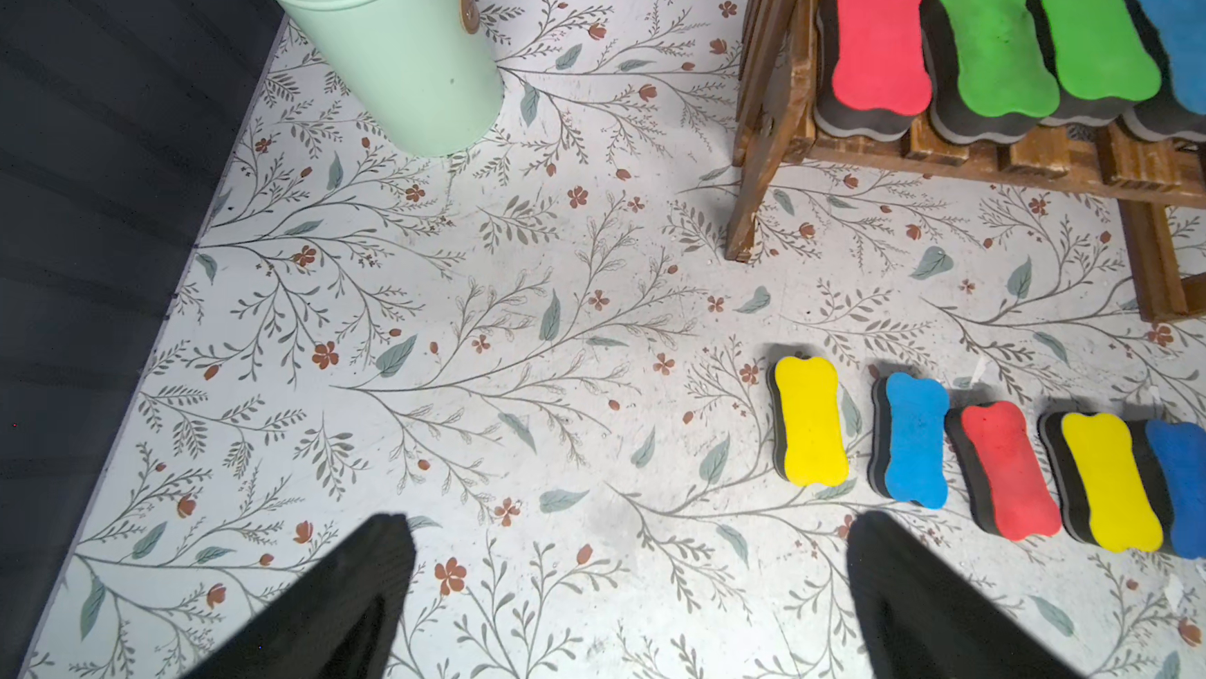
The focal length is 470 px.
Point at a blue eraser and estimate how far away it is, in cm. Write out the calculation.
Pixel: (915, 398)
Edges: (888, 440), (943, 440)
Size in the image = 943 - 888 = 55 px
Physical size ≈ 3.3 cm
Depth = focal length × physical size / size in the image = 470 × 3.3 / 55 = 28.2 cm
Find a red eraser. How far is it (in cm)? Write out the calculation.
Pixel: (878, 77)
Edges: (839, 38), (921, 39)
Size in the image = √((921 - 839)² + (39 - 38)²) = 82 px
Physical size ≈ 3.2 cm
Depth = focal length × physical size / size in the image = 470 × 3.2 / 82 = 18.3 cm
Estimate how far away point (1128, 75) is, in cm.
17.8
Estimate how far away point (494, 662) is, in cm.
27.0
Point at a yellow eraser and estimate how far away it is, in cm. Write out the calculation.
Pixel: (804, 378)
Edges: (784, 424), (839, 418)
Size in the image = √((839 - 784)² + (424 - 418)²) = 55 px
Physical size ≈ 3.4 cm
Depth = focal length × physical size / size in the image = 470 × 3.4 / 55 = 29.1 cm
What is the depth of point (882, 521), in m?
0.09
